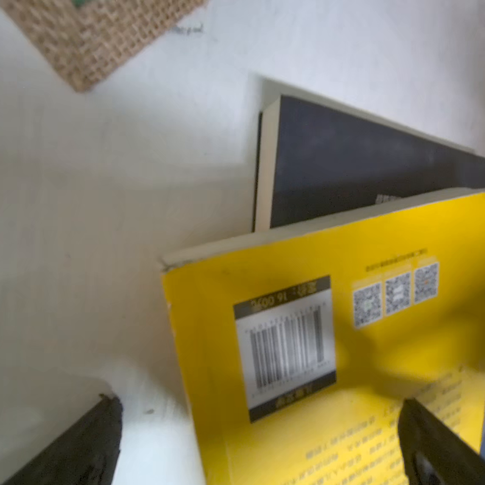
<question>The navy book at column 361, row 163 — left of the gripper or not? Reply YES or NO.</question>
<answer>NO</answer>
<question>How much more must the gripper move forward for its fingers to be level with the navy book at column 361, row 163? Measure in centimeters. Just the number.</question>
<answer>5.5</answer>
